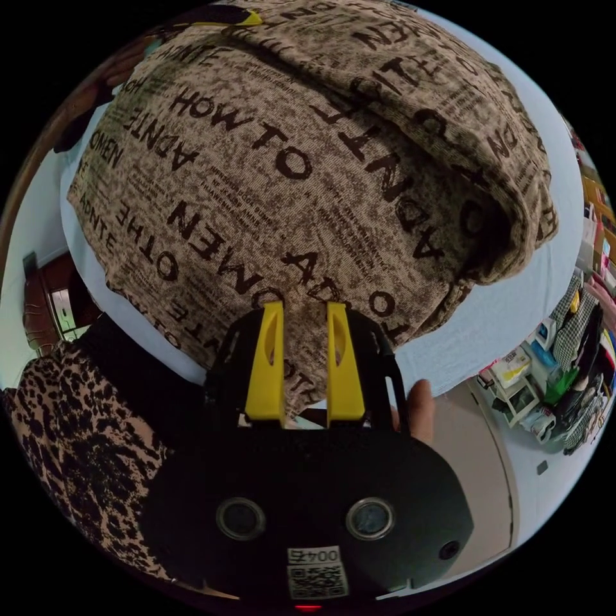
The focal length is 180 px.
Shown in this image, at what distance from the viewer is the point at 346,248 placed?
0.15 metres

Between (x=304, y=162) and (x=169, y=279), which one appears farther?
(x=169, y=279)

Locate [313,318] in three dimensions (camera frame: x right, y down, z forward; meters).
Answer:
(0.005, 0.007, 0.186)

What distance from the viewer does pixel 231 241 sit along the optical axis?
149 mm

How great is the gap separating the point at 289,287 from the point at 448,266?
6.31 inches

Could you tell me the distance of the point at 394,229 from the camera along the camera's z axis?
0.438 feet

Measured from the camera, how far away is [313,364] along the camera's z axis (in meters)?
0.22

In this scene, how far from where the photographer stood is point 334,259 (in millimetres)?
153

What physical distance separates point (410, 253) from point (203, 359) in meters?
0.29

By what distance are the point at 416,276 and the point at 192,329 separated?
0.27 meters

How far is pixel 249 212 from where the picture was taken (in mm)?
135

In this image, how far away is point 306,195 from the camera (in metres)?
0.13

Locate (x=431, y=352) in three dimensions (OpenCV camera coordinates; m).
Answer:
(0.167, 0.056, 0.208)

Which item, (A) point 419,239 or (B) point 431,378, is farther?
(B) point 431,378

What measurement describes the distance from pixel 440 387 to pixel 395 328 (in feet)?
0.63

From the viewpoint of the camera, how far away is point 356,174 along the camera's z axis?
114 millimetres

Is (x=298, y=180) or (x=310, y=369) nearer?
(x=298, y=180)

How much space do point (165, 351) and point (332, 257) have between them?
323 mm

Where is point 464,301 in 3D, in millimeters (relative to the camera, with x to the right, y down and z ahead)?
(182, -11, 163)

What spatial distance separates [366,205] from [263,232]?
0.09m

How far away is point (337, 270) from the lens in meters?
0.16

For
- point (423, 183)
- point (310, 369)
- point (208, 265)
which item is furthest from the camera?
point (310, 369)

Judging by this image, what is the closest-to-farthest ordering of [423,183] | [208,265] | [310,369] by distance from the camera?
[423,183]
[208,265]
[310,369]
